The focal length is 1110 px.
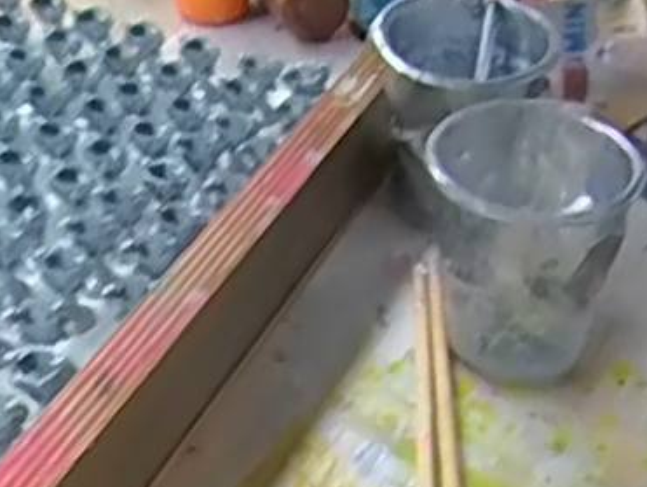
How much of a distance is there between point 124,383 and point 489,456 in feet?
0.385

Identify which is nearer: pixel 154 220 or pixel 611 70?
pixel 154 220

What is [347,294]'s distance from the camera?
0.401 meters

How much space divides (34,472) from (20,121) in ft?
0.615

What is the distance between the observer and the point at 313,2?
52.2 centimetres

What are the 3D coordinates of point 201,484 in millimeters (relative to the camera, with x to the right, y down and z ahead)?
(-36, 72, 339)

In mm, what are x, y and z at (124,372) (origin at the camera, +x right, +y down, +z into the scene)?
(-55, 36, 313)

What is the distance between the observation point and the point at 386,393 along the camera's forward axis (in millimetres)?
367

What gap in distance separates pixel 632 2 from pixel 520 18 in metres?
0.143

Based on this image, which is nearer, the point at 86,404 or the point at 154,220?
the point at 86,404

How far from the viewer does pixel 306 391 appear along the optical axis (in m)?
0.369

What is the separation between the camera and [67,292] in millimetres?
375

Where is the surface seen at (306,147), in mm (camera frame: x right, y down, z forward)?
(-6, -34, 395)

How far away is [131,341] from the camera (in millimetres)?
323

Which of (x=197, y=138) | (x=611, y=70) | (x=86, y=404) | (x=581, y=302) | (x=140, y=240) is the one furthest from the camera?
(x=611, y=70)

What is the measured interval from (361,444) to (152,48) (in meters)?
0.215

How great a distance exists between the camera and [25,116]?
1.441 feet

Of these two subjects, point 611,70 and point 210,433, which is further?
point 611,70

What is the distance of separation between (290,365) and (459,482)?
73 millimetres

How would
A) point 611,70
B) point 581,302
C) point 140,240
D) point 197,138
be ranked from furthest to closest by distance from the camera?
point 611,70 → point 197,138 → point 140,240 → point 581,302

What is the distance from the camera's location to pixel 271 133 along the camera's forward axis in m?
0.452

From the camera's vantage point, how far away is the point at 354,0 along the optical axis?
21.14 inches

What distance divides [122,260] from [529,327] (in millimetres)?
137
